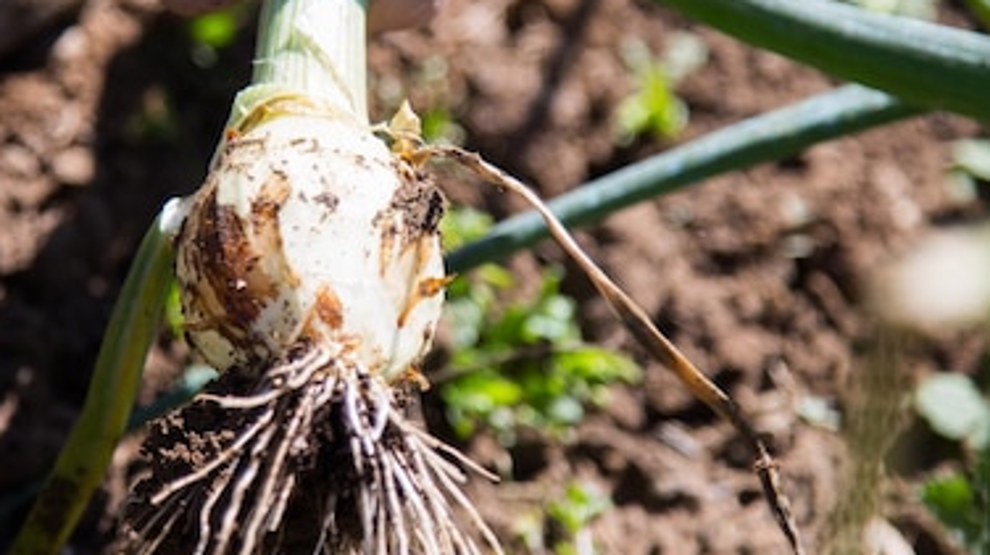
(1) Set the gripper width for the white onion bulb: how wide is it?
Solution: Close to 7.0cm.
